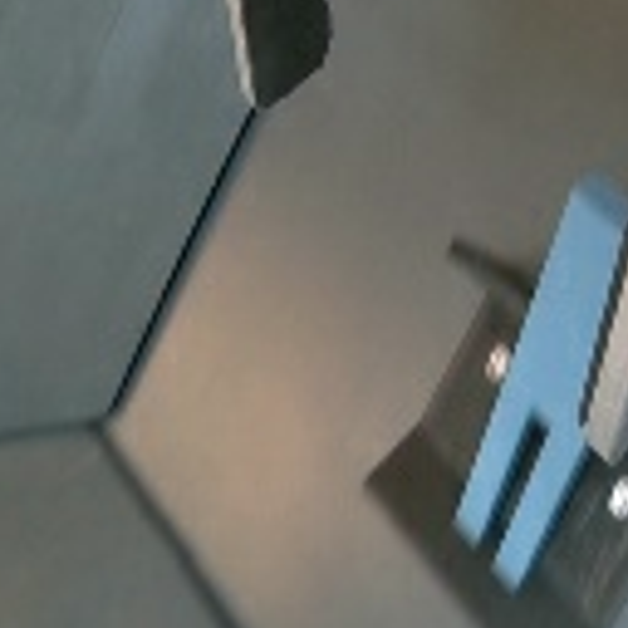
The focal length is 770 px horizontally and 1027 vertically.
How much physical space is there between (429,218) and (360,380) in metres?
0.076

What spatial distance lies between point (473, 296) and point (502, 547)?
0.098 meters

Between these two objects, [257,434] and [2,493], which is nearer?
[257,434]

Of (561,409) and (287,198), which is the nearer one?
(561,409)

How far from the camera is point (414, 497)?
1.213 feet

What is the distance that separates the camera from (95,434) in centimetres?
51.9

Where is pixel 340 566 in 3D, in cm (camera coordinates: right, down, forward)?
(1.5, 10.5, 41.9)

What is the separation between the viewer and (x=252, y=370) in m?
0.456

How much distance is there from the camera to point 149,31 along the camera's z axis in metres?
0.442

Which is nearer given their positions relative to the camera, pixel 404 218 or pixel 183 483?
pixel 404 218

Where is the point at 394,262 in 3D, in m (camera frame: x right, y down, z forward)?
(0.044, -0.021, 0.411)

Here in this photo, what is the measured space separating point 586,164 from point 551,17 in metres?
0.059

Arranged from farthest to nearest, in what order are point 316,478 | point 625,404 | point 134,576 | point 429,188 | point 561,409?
point 134,576, point 316,478, point 429,188, point 561,409, point 625,404

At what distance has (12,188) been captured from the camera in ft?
1.521

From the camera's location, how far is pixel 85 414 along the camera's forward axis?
0.508 meters

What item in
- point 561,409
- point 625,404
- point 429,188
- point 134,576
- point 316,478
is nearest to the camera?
point 625,404

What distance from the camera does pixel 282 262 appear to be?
1.474 ft

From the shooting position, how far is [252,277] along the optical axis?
459 mm

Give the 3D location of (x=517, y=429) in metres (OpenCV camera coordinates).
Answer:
(0.086, 0.037, 0.315)

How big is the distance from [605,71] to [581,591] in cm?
18.6

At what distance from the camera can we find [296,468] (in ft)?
1.434

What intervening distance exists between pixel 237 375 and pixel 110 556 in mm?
114

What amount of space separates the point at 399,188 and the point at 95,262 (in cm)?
19.1
